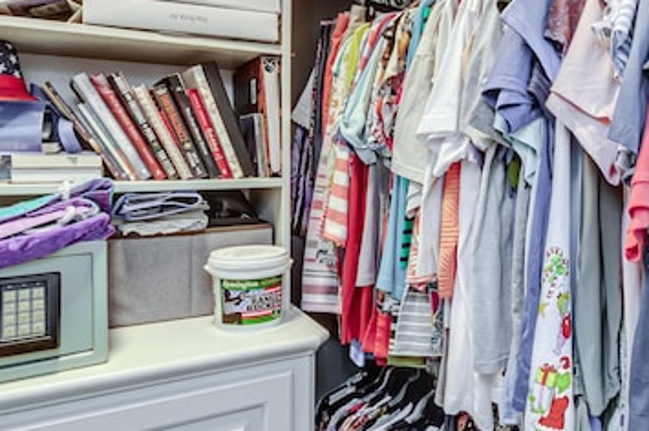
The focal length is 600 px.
Before I do anything, I need to know how wide the red book seen at (127, 125) is. In feet, please.
Answer:
The real-world width of the red book seen at (127, 125) is close to 0.1 feet.
Measure the cardboard box seen at (178, 17) for me, longest side. In feet, please.
Answer:
The true length of the cardboard box seen at (178, 17), not its pixel size, is 1.3 feet.
Can you measure the red book seen at (127, 125) to the cardboard box seen at (178, 17)? In feet, please.
Answer:
The estimated distance from the cardboard box seen at (178, 17) to the red book seen at (127, 125) is 0.8 feet.
How long is the red book seen at (127, 125)? In feet, please.
Answer:
The actual length of the red book seen at (127, 125) is close to 0.8 feet.
